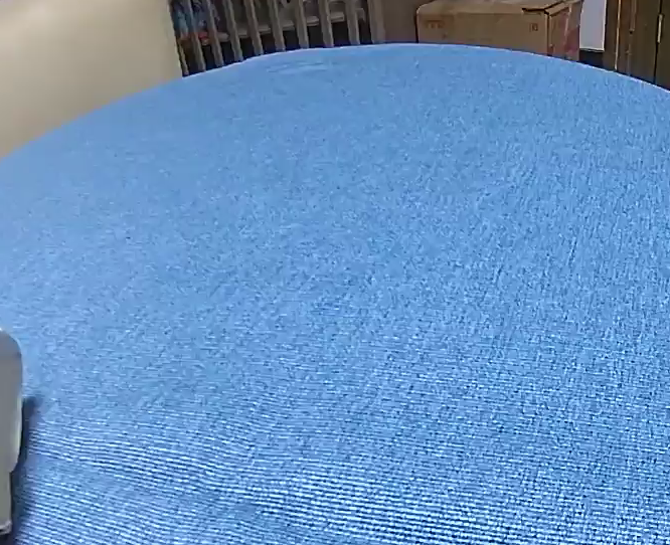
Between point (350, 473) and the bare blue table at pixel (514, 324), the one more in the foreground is point (350, 473).
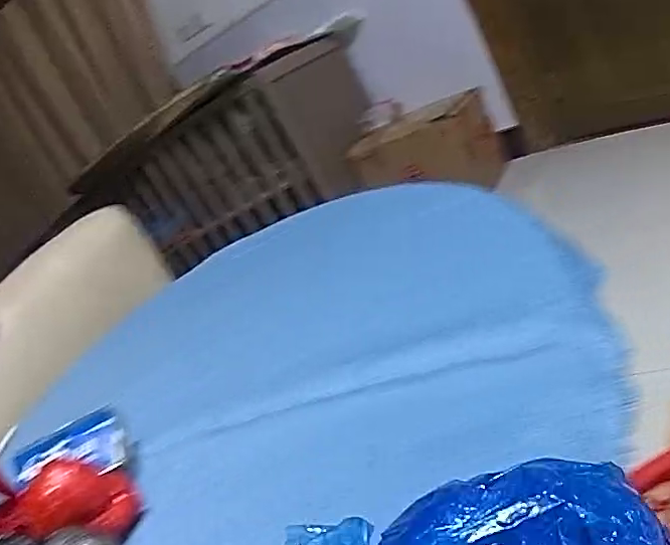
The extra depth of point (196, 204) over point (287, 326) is 2.004 metres.
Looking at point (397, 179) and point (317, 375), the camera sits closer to point (317, 375).
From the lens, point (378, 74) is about 2.657 metres away.
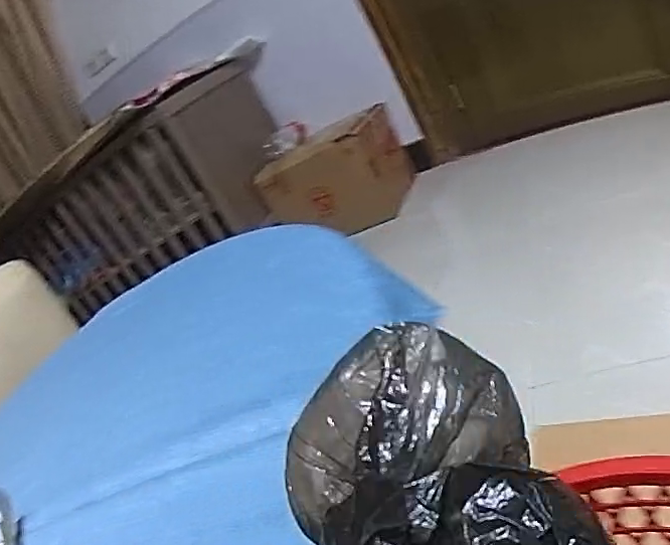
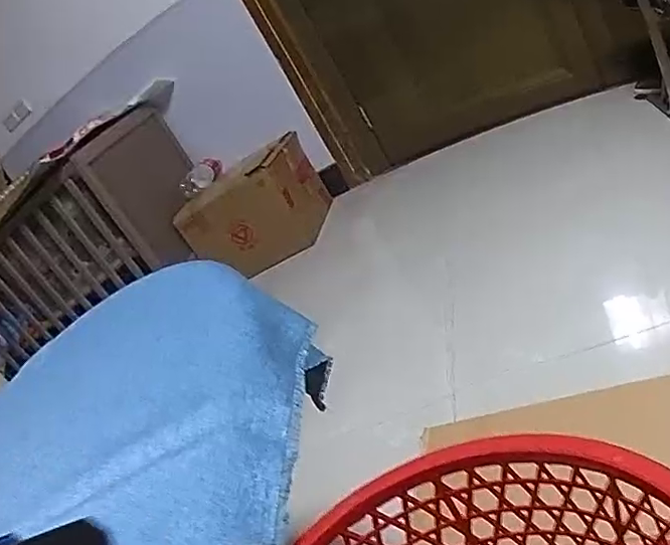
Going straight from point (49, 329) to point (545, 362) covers 2.054 metres.
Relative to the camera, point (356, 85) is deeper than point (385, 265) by 0.659 metres.
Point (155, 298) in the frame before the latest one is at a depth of 0.730 metres.
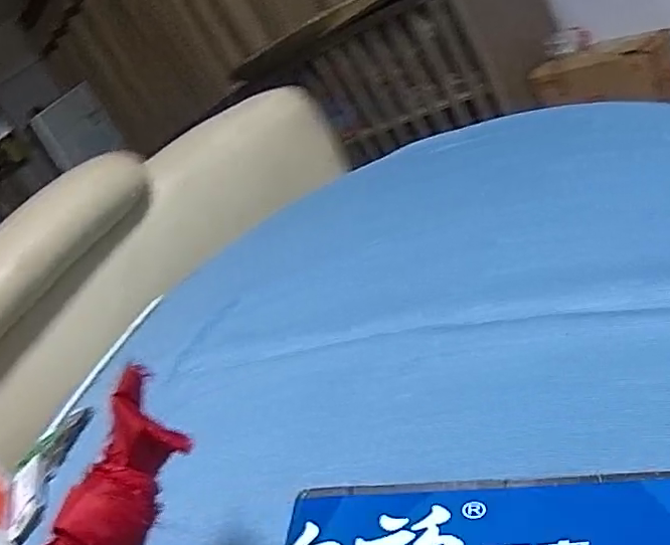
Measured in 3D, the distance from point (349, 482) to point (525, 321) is 0.119 metres.
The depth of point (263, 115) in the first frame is 0.393 metres.
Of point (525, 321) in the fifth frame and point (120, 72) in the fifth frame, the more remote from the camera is point (120, 72) in the fifth frame.
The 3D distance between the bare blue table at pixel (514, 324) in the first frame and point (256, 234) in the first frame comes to 0.120 metres.
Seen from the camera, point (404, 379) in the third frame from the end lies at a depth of 0.108 metres.
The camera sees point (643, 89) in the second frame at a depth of 2.270 metres.
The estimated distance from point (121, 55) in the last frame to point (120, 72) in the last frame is 0.130 metres.
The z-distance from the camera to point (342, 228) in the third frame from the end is 2.406 metres.
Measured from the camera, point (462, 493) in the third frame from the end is 0.090 metres away.
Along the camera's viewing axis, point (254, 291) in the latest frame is 0.615 metres out.
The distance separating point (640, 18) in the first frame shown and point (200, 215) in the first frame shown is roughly 2.238 metres.
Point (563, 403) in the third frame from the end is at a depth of 1.082 metres.
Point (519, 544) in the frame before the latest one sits 0.270 metres from the camera.
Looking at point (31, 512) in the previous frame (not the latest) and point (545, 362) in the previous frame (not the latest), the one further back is point (545, 362) in the previous frame (not the latest).
